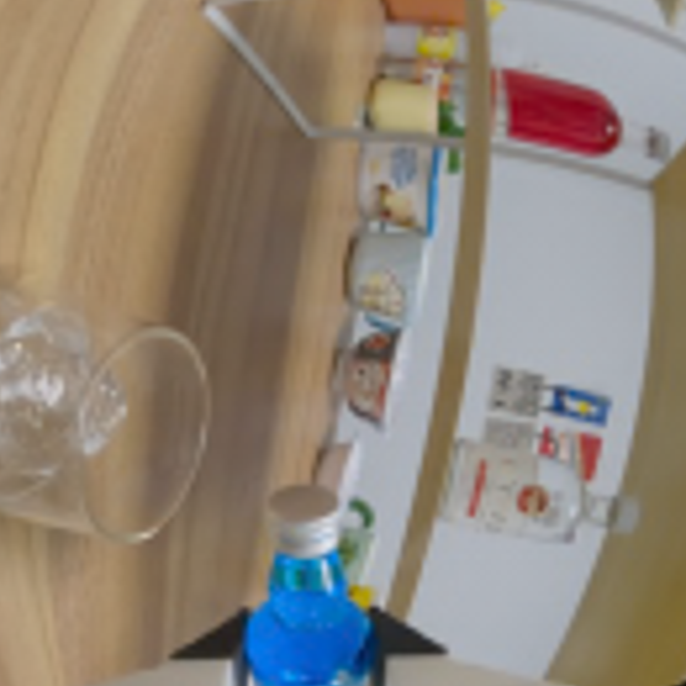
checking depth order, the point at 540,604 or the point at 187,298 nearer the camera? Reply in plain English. Of the point at 540,604 and the point at 187,298, the shallower in depth is the point at 187,298.
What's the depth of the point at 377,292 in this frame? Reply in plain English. The range from the camera to the point at 377,292 is 0.58 m.
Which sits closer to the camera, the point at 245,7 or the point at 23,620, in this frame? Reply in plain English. Measured from the camera, the closer of the point at 245,7 and the point at 23,620 is the point at 23,620.
